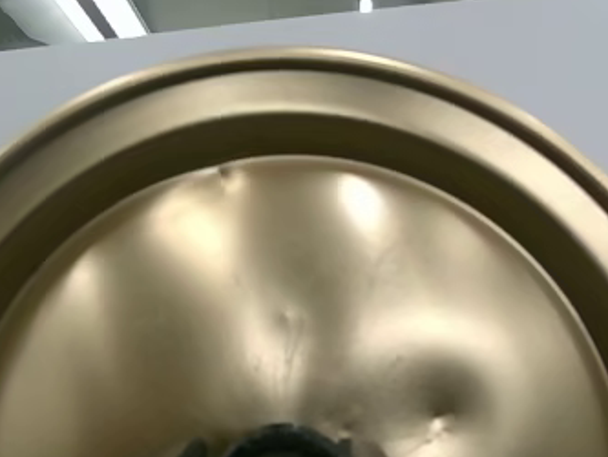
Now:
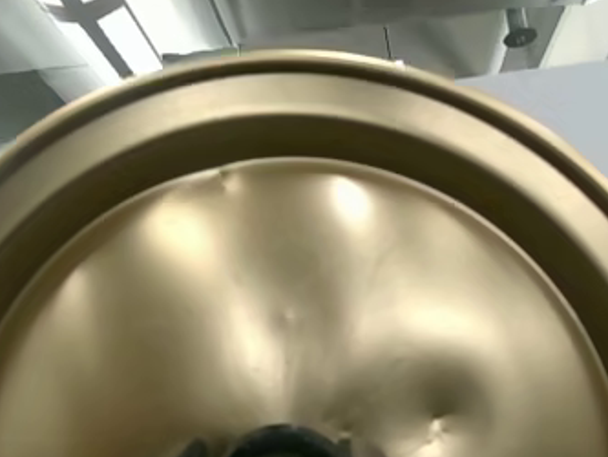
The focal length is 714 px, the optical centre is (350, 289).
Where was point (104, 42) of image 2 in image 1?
out of view
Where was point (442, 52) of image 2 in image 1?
out of view
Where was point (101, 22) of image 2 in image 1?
out of view
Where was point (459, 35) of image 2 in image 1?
out of view
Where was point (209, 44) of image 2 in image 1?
out of view
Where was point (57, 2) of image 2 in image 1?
out of view
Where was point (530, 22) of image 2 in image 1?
out of view
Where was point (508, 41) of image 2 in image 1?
out of view
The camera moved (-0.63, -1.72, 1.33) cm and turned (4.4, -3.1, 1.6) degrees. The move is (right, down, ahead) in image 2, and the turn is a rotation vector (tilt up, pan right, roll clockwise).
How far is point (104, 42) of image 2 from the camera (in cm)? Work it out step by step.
In image 1: out of view, so can't triangulate
Depth by eye ≈ 231.7 cm
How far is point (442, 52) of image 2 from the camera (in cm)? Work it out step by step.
In image 1: out of view, so can't triangulate
Depth by eye ≈ 316.5 cm
